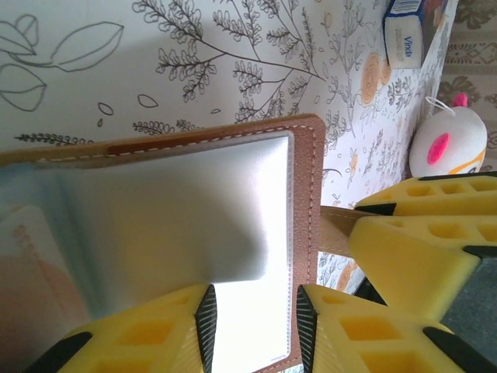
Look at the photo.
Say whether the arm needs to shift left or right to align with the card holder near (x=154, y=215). Left.
